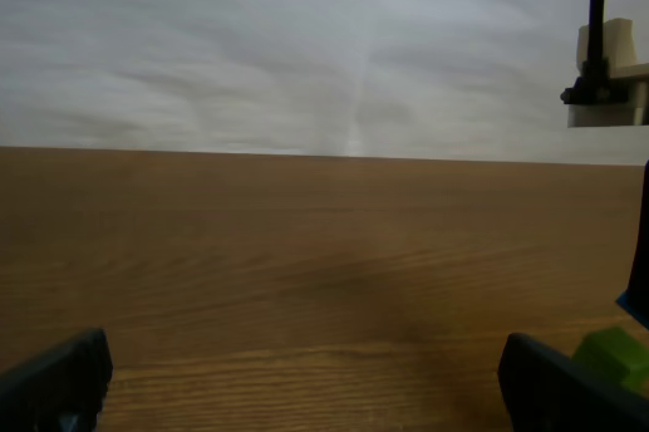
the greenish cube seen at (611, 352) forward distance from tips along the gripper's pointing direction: 11.3 cm
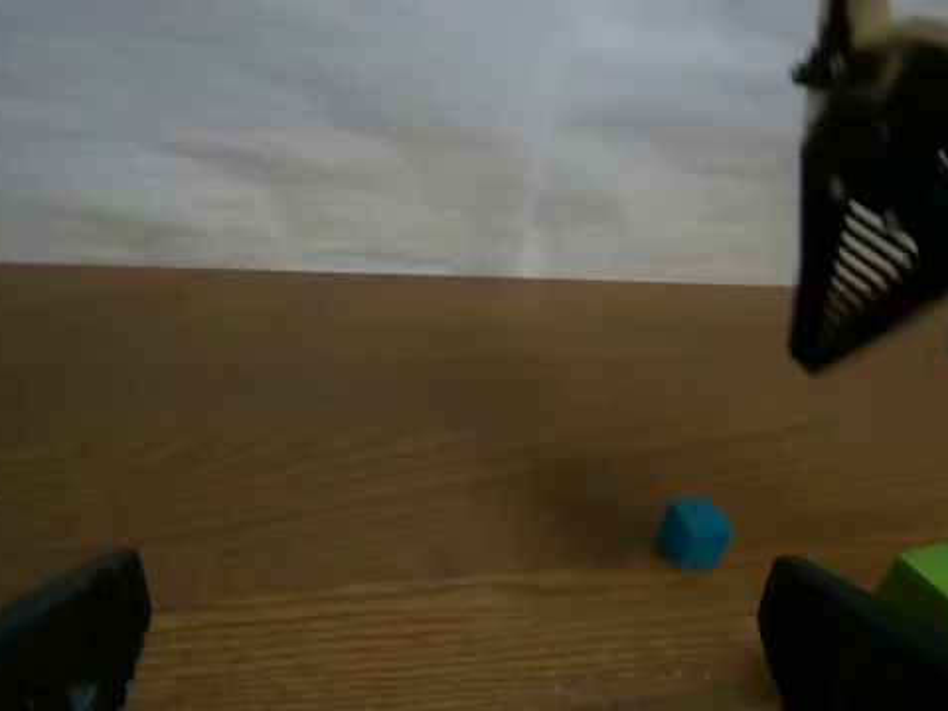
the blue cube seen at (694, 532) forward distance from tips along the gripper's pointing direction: 19.8 cm
